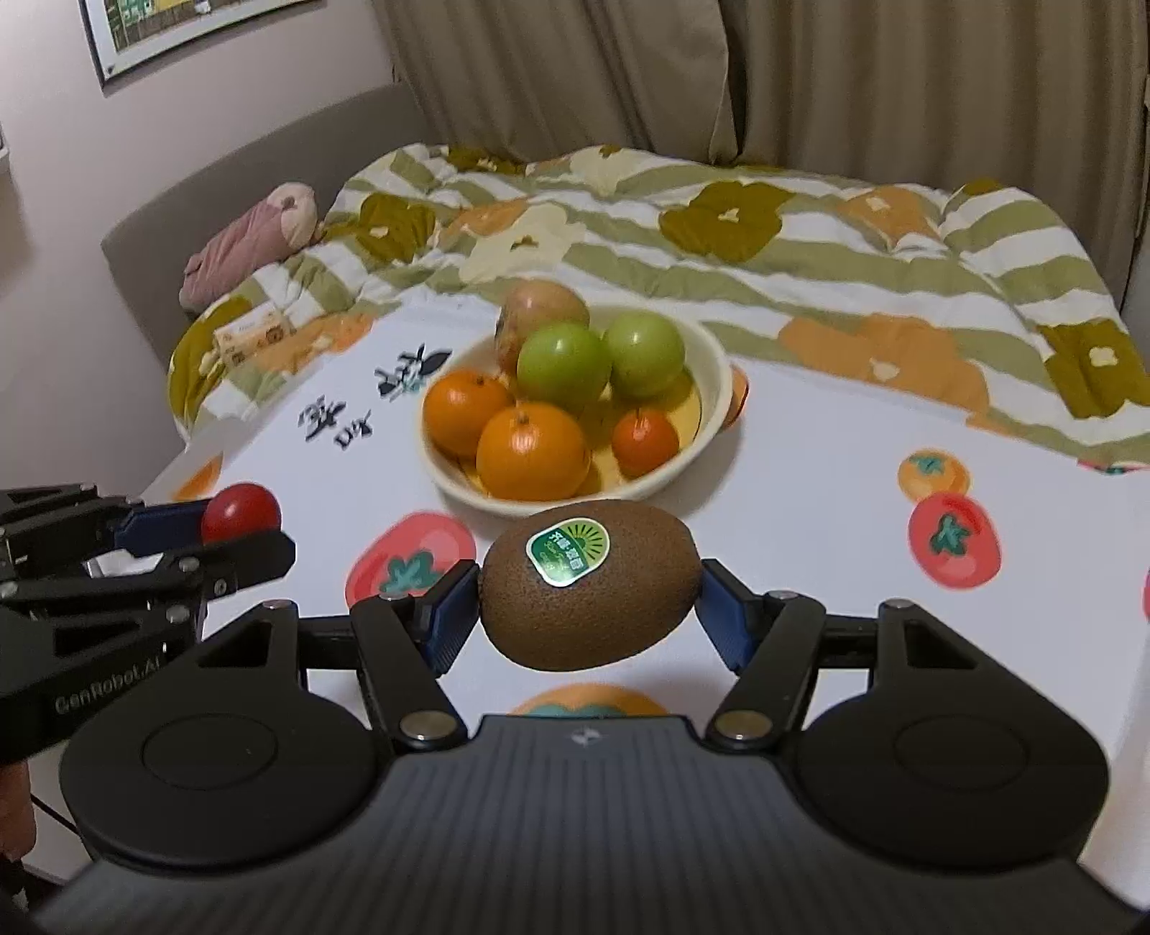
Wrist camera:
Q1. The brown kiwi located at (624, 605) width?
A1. Around 5.5 cm, I'd say.

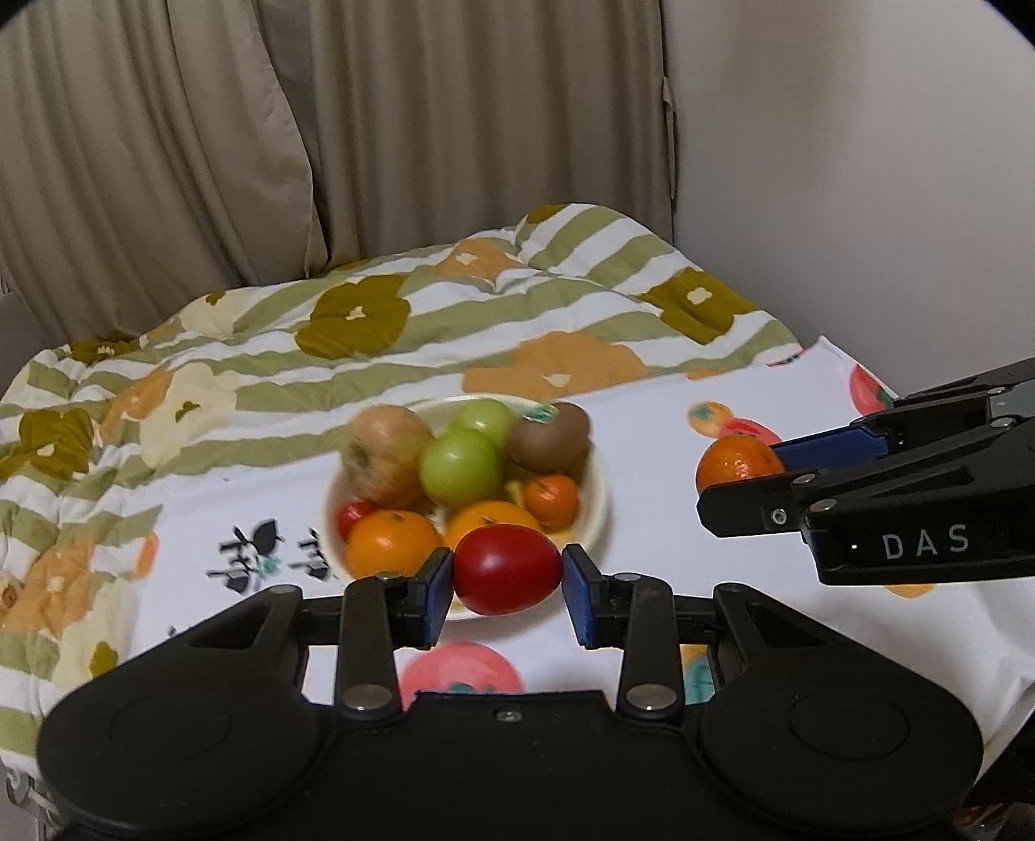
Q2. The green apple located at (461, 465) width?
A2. Around 5.2 cm, I'd say.

